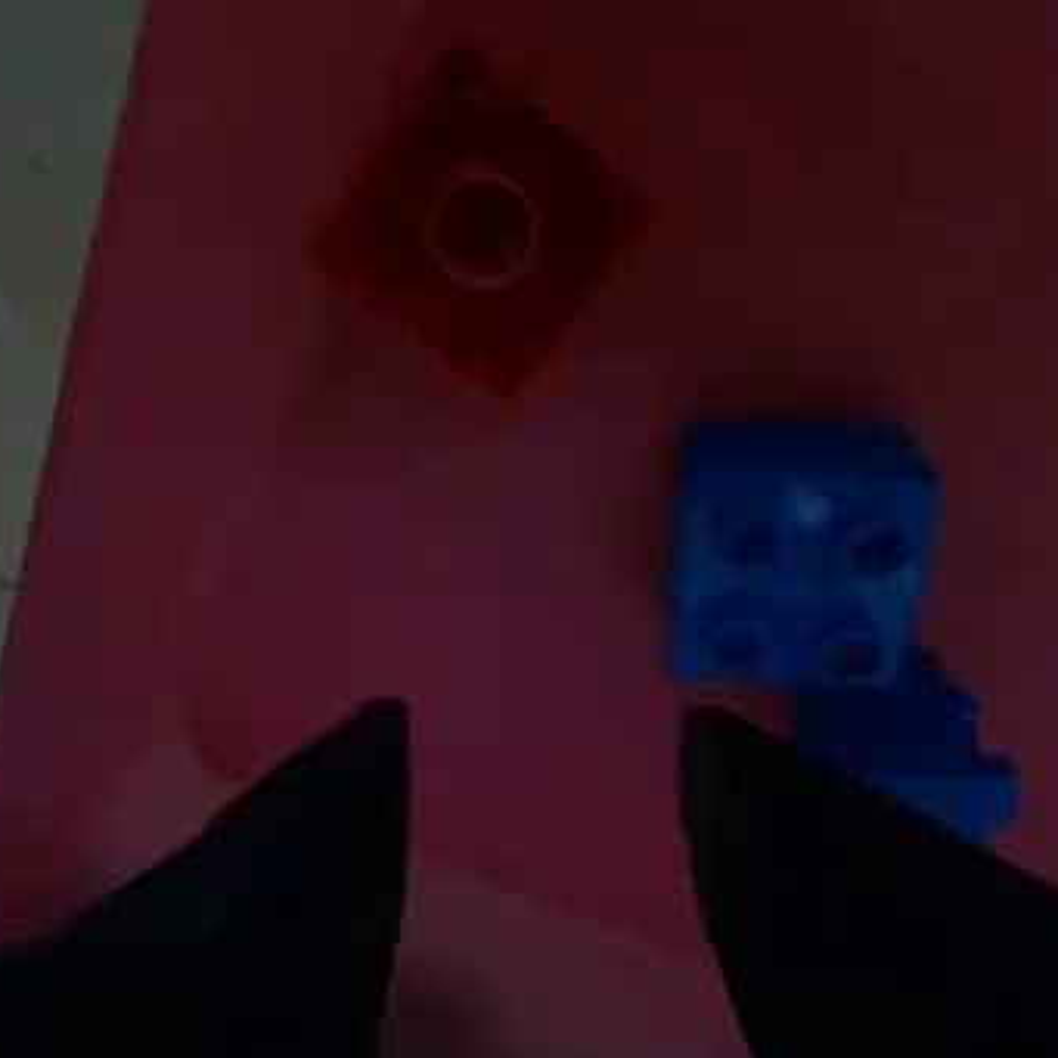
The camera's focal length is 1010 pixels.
In a y-up frame laid over the photo, is the y component of the offset vector from the red block at (482, 231) toward the small blue brick at (805, 494) positive or negative?
negative
If something were placed exactly halfway between the red block at (482, 231) and the small blue brick at (805, 494), would it appear to the left of the red block at (482, 231)?
no
A tight bounding box around the small blue brick at (805, 494) must grow to also include the red block at (482, 231). Which side edge has to be pushed outward, the left or right one?
left
